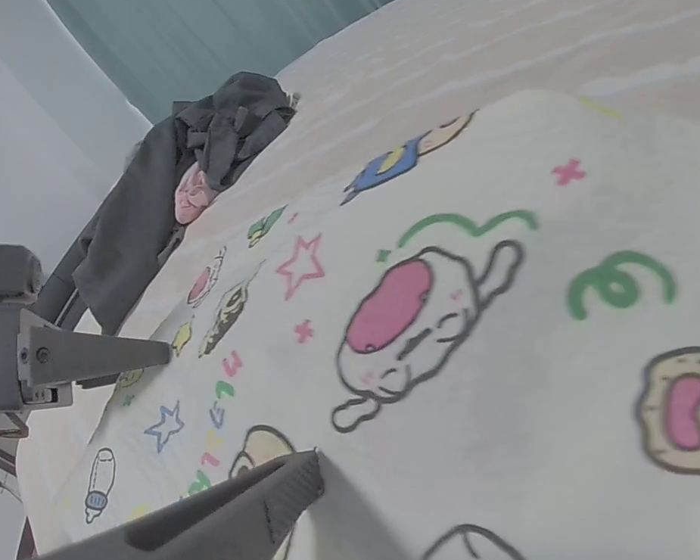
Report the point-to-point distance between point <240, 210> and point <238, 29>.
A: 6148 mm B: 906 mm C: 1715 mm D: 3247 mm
C
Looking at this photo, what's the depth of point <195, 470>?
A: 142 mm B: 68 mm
A
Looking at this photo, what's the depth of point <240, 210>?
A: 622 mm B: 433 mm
B
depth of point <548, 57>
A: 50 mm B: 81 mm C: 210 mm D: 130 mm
C
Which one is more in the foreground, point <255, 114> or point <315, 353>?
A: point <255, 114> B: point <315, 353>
B
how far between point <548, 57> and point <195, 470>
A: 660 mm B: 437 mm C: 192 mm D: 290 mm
D
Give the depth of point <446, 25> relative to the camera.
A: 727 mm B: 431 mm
B
